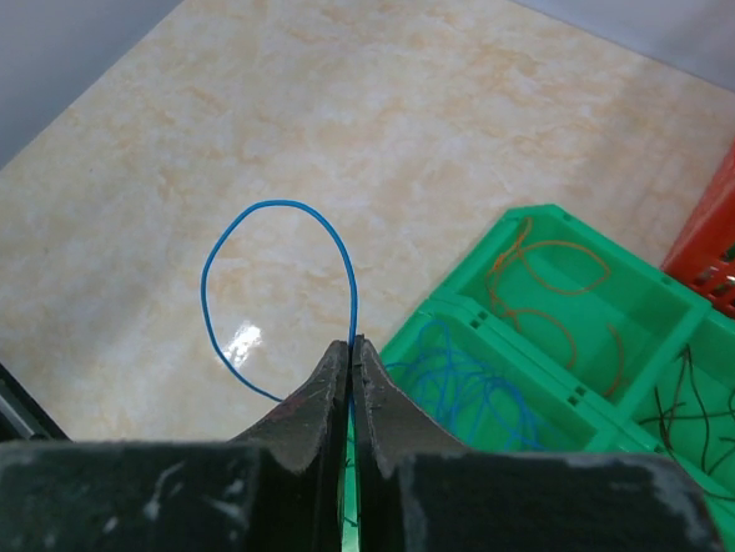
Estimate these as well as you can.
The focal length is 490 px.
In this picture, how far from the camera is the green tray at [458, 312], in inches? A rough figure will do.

Around 15in.

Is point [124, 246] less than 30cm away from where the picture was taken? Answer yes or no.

No.

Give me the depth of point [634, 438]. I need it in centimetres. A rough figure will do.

About 34cm from the camera.

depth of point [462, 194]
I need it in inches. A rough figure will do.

Point [462, 194] sits about 20in away.

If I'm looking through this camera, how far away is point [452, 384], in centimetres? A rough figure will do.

It's 44cm away.

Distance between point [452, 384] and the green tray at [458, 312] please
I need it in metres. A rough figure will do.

Close to 0.09m.

